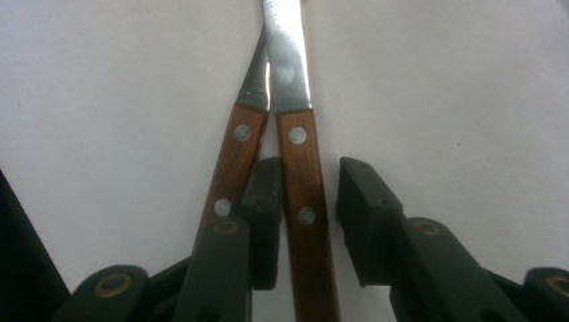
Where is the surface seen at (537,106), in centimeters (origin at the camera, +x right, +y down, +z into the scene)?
(9.7, -2.1, 11.1)

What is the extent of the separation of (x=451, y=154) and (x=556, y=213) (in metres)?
0.04

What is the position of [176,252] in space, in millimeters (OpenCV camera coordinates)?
(-41, 35, 111)

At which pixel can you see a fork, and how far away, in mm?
(231, 160), 95 mm

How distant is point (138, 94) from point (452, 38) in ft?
0.41

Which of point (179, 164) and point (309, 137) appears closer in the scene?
point (309, 137)

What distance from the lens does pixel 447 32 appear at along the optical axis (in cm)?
11.3

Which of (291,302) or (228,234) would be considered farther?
(291,302)

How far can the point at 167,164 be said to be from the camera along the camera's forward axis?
0.11 m

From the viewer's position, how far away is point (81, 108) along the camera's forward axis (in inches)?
4.51

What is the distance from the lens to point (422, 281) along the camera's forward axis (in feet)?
0.18

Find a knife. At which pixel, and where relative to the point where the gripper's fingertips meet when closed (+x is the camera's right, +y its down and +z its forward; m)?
(301,167), offset (-0.004, -0.005, -0.025)

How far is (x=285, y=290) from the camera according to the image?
0.11 meters

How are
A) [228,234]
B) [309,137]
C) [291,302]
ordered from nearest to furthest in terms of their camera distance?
[228,234], [309,137], [291,302]

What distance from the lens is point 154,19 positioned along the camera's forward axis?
4.56 inches

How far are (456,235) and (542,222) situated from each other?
0.107ft

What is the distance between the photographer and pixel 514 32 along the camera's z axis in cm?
11.3

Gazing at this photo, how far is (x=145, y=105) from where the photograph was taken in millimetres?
114

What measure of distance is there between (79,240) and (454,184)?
0.478ft
